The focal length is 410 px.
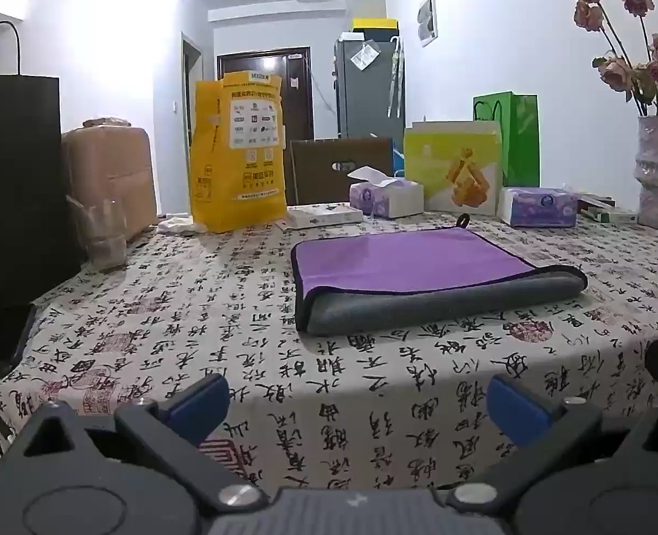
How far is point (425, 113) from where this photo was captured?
2.73 meters

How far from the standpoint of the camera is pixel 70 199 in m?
0.54

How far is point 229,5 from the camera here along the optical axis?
3990 millimetres

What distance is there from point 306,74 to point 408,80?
207.3cm

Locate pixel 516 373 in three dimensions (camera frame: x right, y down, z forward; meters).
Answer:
(0.135, 0.077, 0.265)

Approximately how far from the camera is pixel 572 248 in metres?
0.54

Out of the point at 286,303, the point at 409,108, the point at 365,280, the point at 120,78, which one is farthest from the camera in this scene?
the point at 409,108

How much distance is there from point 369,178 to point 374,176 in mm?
13

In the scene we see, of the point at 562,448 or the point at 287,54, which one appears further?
the point at 287,54

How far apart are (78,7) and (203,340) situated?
3099 millimetres

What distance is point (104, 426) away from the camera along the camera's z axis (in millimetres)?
79

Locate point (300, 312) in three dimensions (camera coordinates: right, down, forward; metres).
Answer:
(-0.024, 0.037, 0.333)

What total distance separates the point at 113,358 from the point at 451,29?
235.7 cm

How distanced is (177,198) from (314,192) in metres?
2.25

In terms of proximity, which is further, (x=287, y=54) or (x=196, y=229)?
(x=287, y=54)

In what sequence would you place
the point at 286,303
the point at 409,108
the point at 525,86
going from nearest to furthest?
the point at 286,303
the point at 525,86
the point at 409,108

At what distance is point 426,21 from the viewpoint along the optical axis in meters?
2.30

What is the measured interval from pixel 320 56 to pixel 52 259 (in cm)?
484.6

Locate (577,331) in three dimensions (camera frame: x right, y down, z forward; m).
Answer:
(0.214, 0.055, 0.300)

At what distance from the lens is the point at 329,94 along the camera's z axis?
4.67 m

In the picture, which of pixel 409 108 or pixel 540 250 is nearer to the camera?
pixel 540 250

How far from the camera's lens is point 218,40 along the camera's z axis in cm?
445.6

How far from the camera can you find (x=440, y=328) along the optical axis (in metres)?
0.33
